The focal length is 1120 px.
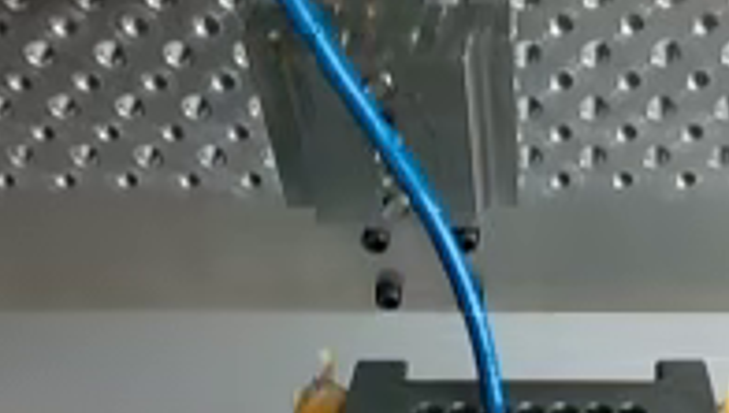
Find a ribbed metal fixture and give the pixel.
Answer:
(474,106)

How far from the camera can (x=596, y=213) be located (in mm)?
363

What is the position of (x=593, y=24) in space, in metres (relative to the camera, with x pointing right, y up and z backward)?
(0.064, 0.051, -0.310)

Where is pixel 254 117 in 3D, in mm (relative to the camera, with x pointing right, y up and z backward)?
(-33, 27, -351)

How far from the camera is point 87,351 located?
0.936 meters

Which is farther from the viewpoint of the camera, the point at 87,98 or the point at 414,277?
the point at 414,277

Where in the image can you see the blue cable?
[344,76]

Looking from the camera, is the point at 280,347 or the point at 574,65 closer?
the point at 574,65

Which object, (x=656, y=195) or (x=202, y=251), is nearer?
(x=656, y=195)

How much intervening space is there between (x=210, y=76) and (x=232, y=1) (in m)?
0.028

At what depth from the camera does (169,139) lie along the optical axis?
363 mm

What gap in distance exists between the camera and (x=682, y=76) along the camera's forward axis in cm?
31.9

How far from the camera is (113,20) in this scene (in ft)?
1.089

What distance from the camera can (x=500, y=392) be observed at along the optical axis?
0.119 m

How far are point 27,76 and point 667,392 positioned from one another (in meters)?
0.273

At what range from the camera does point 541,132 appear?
13.41 inches

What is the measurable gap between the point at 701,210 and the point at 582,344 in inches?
22.37

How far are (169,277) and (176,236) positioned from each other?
2.3 centimetres

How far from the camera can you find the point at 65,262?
0.412m
